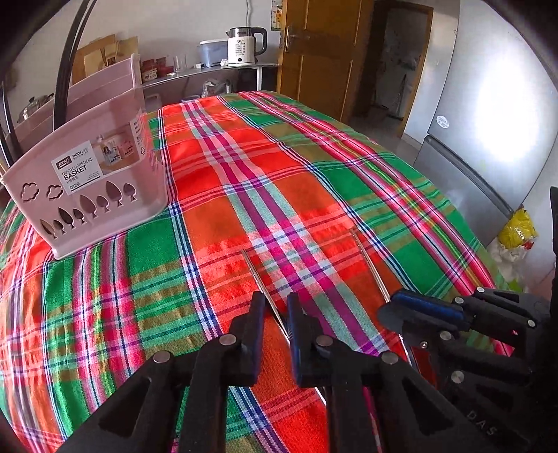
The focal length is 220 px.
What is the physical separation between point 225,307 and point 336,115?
1.771 meters

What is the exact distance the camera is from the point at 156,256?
0.141 m

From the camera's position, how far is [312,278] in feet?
0.456

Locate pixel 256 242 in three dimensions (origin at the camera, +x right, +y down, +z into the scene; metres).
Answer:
(-0.014, -0.001, 0.153)

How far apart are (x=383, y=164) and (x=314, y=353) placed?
9.47 inches

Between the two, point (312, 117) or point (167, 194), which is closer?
point (167, 194)

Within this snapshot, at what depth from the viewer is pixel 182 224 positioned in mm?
160

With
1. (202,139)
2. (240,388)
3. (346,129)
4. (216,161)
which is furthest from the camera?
(346,129)

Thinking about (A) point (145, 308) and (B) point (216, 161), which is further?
(B) point (216, 161)

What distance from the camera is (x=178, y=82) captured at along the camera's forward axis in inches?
38.85

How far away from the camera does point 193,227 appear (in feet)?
0.521

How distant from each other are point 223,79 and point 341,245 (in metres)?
1.496

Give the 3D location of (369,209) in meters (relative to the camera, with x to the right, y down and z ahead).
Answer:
(0.085, -0.032, 0.183)

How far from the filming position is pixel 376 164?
0.229 metres

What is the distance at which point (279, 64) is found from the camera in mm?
904

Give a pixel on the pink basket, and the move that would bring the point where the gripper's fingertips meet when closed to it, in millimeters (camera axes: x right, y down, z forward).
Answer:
[101, 181], offset (-133, -82, -13)

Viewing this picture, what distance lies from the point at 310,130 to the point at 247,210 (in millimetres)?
195

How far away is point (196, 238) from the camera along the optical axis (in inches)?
6.01
